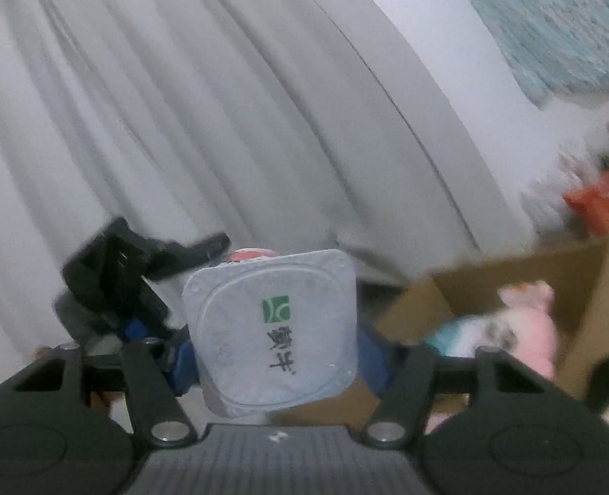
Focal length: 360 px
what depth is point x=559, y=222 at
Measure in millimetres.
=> About 1212 millimetres.
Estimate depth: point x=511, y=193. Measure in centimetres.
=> 128.2 centimetres or so.
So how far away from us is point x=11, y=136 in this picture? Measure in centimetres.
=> I'd say 119.0 centimetres.
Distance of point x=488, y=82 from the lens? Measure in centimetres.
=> Looks like 130.5 centimetres.
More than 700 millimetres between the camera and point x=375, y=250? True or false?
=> true
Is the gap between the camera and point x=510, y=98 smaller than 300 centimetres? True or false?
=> true
